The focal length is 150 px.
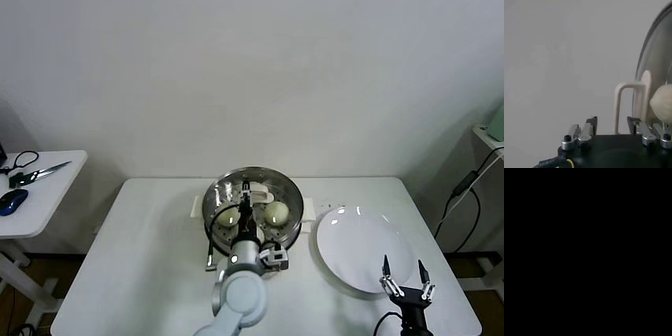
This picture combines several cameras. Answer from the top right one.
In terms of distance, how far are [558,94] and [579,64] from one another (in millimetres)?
125

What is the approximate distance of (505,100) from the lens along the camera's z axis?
0.546 meters

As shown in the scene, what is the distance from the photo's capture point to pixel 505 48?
53.4 centimetres

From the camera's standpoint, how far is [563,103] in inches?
20.71

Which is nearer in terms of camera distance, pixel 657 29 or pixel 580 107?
pixel 657 29

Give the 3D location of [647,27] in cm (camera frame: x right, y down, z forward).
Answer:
(20.4, -19.4, 49.2)

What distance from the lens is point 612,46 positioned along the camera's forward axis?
1.645 feet

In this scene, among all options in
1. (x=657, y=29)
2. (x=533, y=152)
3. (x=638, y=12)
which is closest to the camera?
(x=657, y=29)

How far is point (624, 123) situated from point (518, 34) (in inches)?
18.49

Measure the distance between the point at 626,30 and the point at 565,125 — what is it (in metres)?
0.388

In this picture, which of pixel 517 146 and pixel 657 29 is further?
pixel 517 146

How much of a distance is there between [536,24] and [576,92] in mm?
263

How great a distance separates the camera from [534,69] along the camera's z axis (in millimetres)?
526

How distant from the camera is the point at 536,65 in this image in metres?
0.524

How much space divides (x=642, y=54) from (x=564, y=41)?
0.292m

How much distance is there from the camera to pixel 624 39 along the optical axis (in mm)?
497

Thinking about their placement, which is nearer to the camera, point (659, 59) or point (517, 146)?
point (659, 59)

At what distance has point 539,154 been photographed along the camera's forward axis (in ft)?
1.802

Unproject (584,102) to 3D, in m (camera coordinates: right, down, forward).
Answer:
(-0.010, 0.065, 0.521)

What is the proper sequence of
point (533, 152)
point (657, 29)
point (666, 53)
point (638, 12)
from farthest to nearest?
point (533, 152) > point (638, 12) > point (666, 53) > point (657, 29)

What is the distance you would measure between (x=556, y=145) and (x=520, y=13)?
46.2cm

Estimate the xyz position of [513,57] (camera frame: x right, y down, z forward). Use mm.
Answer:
(-247, -88, 533)

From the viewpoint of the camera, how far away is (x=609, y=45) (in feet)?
1.646
